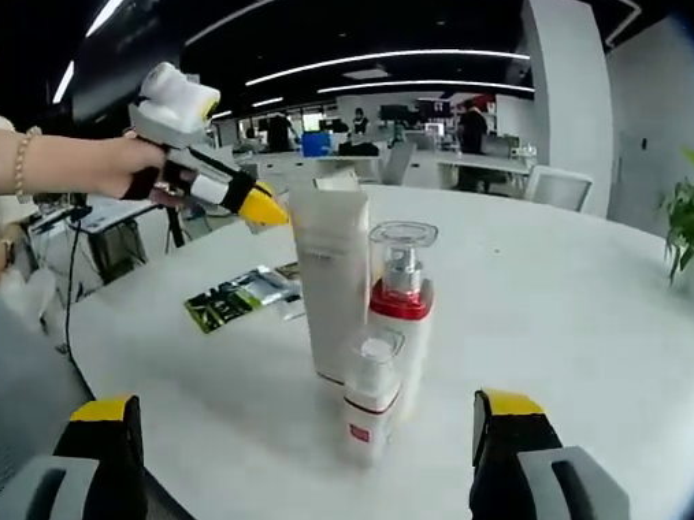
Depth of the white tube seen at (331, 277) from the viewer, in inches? approx. 7.6 inches
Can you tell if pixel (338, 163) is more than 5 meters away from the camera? no
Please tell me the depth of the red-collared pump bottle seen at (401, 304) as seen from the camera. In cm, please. approx. 16.8 centimeters
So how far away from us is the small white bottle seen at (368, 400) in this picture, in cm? approx. 14.8 centimeters
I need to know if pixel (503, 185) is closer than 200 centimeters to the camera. no
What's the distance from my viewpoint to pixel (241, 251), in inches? approx. 23.8 inches
